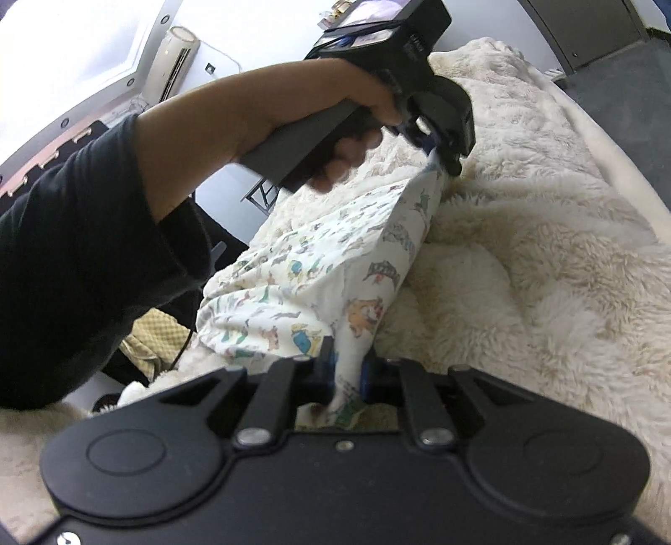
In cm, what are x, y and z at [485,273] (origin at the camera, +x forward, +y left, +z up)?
(18.7, -8.9, 0.2)

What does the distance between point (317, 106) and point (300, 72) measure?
25 millimetres

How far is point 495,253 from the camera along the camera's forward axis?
0.656ft

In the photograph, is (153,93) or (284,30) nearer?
(284,30)

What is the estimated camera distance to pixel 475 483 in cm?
4.3

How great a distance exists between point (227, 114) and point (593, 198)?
269 millimetres

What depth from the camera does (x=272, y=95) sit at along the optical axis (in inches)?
6.10

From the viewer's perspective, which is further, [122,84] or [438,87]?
[122,84]

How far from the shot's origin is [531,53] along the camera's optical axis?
54.28 inches

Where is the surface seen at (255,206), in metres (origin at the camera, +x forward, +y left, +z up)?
(2.833, 0.874, 0.673)

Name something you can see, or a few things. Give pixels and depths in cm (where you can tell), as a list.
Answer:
- cream shaggy fur blanket [545, 252]: 17.0 cm
- white cartoon-print cotton garment [336, 268]

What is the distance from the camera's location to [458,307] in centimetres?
17.7

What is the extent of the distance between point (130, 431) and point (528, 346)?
0.17 metres

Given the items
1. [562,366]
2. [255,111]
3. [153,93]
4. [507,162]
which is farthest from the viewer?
[153,93]

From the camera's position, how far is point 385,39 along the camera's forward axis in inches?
5.75

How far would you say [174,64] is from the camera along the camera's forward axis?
195.5 centimetres

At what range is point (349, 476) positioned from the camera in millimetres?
47

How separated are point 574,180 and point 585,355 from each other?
0.574 feet
